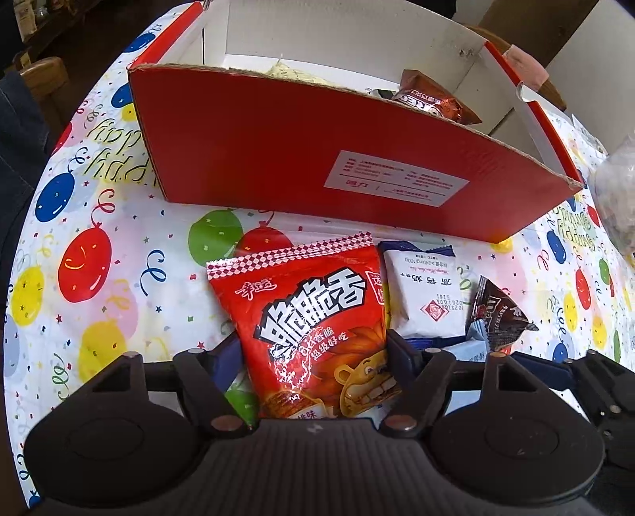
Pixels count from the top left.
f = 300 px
Can you tell how far the spot at (x=290, y=240) is from the camera? Roughly is fine.
=> 19 centimeters.
How far back from the lens is the spot at (x=447, y=79)? Roughly is fine.
=> 28 centimeters.
Depth check: which is nearer the camera, the spot at (x=170, y=31) or the spot at (x=138, y=309)?
=> The spot at (x=170, y=31).
How far is the spot at (x=104, y=117) from the spot at (x=250, y=190)? Roughly is fine.
=> 18 centimeters.
